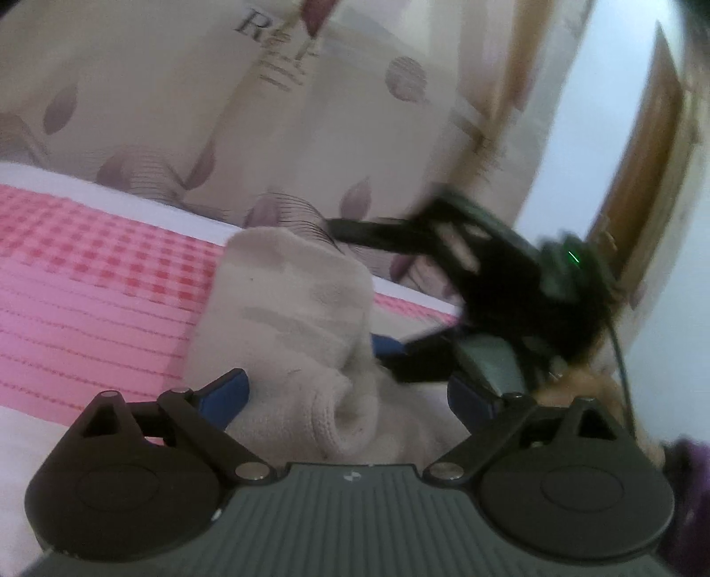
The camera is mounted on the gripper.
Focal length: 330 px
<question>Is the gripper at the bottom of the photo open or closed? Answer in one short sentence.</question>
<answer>The gripper is open.</answer>
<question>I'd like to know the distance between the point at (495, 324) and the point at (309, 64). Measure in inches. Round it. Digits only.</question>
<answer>17</answer>
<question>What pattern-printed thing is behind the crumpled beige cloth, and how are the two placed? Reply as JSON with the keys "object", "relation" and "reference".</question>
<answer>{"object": "curtain with a leaf print", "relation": "behind", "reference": "crumpled beige cloth"}</answer>
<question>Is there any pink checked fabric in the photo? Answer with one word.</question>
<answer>Yes</answer>
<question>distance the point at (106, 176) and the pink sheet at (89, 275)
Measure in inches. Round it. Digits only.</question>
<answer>10</answer>
